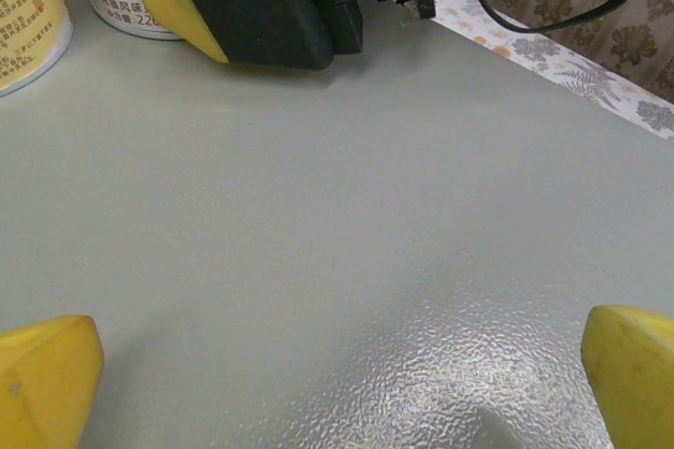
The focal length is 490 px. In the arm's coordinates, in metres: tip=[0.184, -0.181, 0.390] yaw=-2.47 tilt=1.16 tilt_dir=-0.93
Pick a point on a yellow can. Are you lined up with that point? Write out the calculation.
Yellow can: at (0, 24)
Where the gripper would land if lowered straight down: (333, 376)
Offset right in the image ≈ -0.106 m
Offset up in the image ≈ 0.095 m
Image right, in the arm's axes = (cos(yaw), sin(yaw)) = (cos(-2.47), sin(-2.47)) = (-0.783, -0.622)
Image up, in the arm's axes = (-sin(yaw), cos(yaw)) = (0.622, -0.783)
Move = offset right × image right + offset up × image up = -0.106 × (-0.783, -0.622) + 0.095 × (0.622, -0.783) = (0.142, -0.008) m
Target = tip + move = (0.184, -0.181) + (0.142, -0.008) = (0.326, -0.189) m
Length of the move = √(0.142² + (-0.008)²) = 0.142 m
Lined up (within 0.02 m)? 0.142 ≥ 0.02, so no
